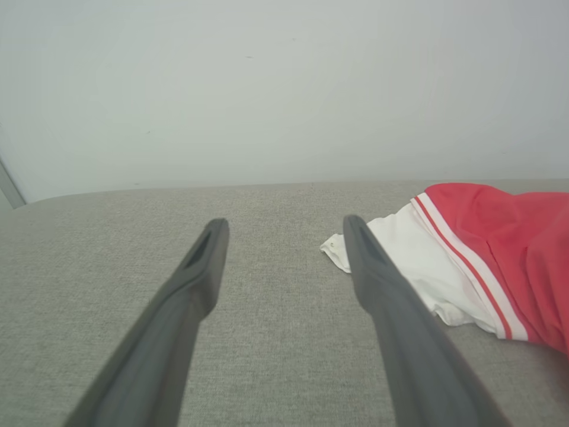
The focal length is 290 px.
Question: Say the depth of the spot at (70, 76). Tell me briefly.
Answer: 52.0 centimeters or so.

Question: What's the camera's distance to the spot at (447, 172)? Tell me briefly.
Answer: 57.9 centimeters, roughly.

Question: Seen from the camera, which is farther off, the spot at (198, 79) or the spot at (513, 390)? Answer in a sentence.
Answer: The spot at (198, 79) is deeper.

Question: From the spot at (246, 130), how far is the spot at (70, 76)? Tell me briefly.
Answer: Looks like 33.0 centimeters.

Question: Which one is less deep in the scene, the spot at (288, 219) or the spot at (246, 130)? Answer in a sentence.
Answer: The nearer one is the spot at (288, 219).

